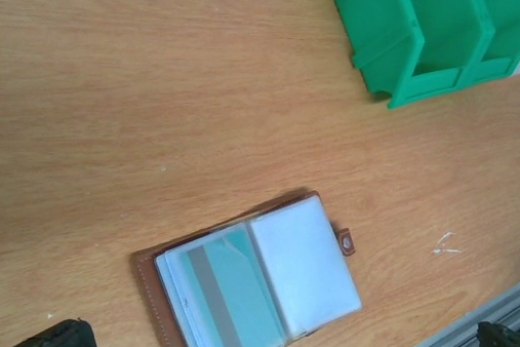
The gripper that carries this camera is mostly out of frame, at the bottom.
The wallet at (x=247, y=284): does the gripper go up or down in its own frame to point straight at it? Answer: Down
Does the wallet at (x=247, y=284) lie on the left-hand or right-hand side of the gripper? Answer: Left
